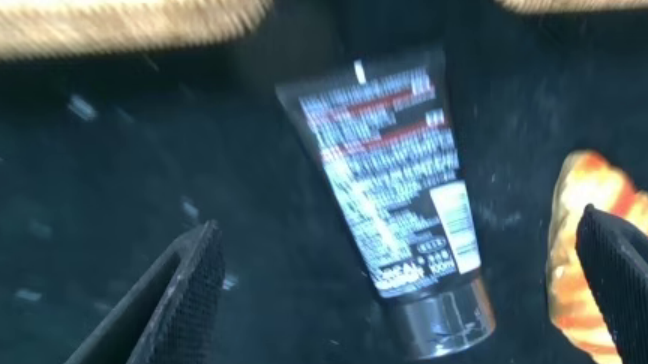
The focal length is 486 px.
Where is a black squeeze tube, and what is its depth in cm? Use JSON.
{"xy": [393, 204], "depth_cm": 20.3}
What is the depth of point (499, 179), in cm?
24.5
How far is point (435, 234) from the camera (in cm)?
20.2
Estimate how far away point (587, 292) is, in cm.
23.8
